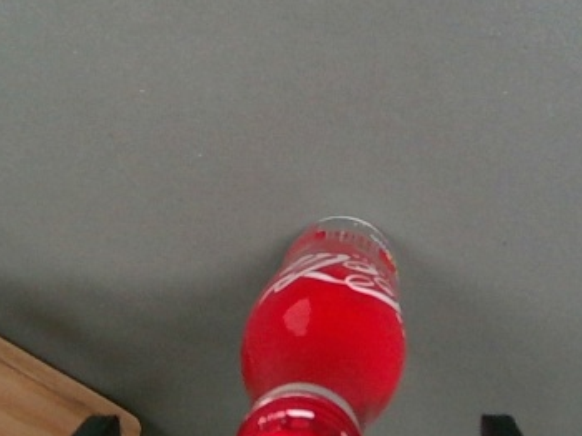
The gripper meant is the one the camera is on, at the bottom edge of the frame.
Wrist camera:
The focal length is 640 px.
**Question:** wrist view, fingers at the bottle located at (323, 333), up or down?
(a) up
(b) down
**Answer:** a

